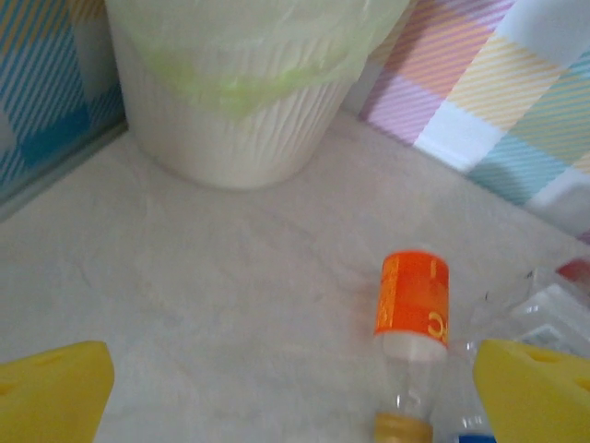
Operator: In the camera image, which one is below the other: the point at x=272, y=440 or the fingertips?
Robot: The point at x=272, y=440.
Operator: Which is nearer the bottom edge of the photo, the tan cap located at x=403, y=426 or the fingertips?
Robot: The tan cap located at x=403, y=426.
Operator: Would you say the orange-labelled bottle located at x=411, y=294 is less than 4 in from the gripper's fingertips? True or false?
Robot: False.
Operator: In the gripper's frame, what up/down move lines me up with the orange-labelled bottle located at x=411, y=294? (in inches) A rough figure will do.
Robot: Down: 4 in.
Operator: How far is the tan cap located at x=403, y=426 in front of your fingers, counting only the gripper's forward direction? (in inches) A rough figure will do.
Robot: 3 in.
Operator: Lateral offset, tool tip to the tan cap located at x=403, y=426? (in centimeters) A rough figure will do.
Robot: Right: 8 cm.
